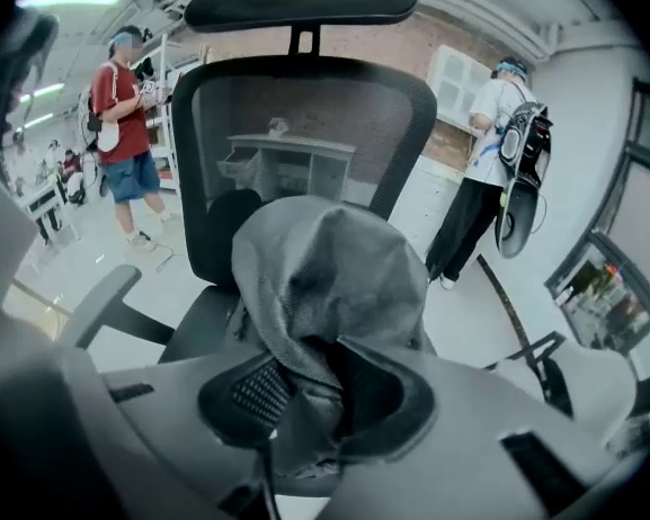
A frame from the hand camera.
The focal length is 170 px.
Query: Please report how much more distance separates the camera from the point at <459, 299> than from the point at <381, 151>. Use inches.
Result: 36.1 in
Query: Please report how much more distance separates the camera from the point at <429, 206> than from the point at <402, 159>. Use inches.
Result: 38.0 in
Query: Please report how much more distance separates the camera from the point at <454, 133> than from the point at <185, 122>. Use inches.
Result: 39.3 in
Query: how far away is the point at <419, 145> from the camera in this shot
Use inches.
Result: 9.5 in
Query: Kindly provide the distance between the point at <381, 151> and the point at <429, 206>. Use inches.
Result: 48.8 in
